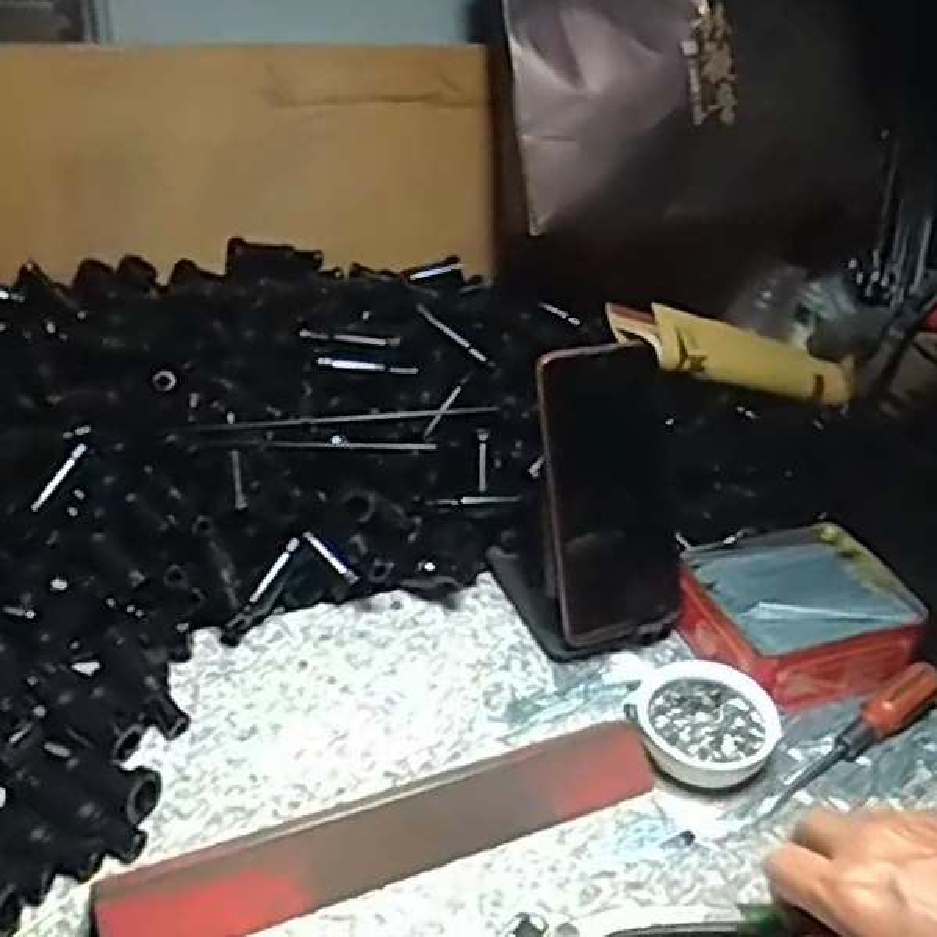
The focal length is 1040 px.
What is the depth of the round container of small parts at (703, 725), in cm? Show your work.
Endpoints: (625, 716), (781, 716)
True size ~ 8.3 cm
Apparent size = 781 - 625 = 156 px
Distance = focal length * true size / apparent size = 1040 * 8.3 / 156 = 55.3 cm
